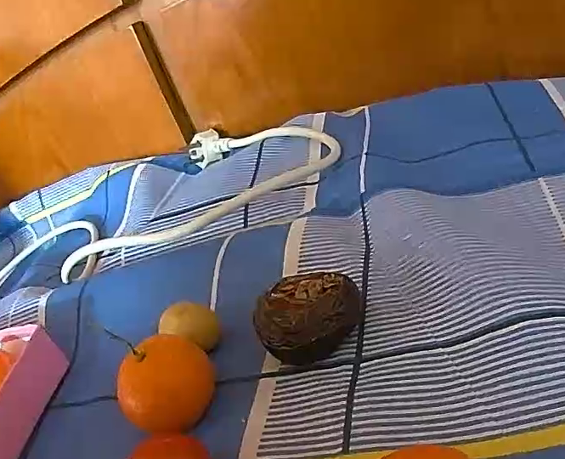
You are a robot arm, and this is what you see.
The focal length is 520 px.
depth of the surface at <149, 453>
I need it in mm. 160 mm
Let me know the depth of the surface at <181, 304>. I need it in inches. 9.2 in
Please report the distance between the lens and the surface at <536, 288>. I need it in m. 0.182 m
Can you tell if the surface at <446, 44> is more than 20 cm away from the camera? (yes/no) yes
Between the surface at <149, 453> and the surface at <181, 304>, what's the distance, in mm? 84 mm
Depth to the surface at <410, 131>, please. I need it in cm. 33.5 cm
